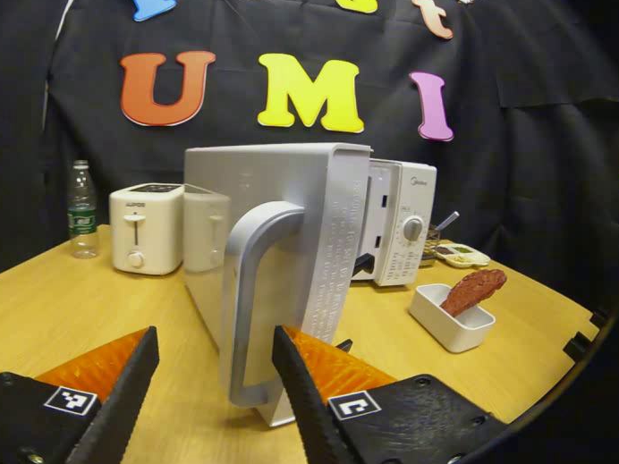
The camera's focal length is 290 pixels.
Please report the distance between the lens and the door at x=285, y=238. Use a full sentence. Relative to the camera, the door at x=285, y=238 sits at a depth of 14.0 centimeters.
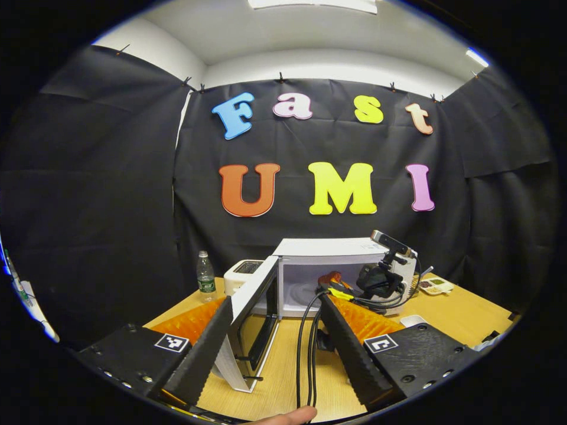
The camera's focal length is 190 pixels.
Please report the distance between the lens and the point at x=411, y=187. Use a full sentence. Relative to the camera, the point at x=411, y=187 sits at a depth of 79.8 centimeters.
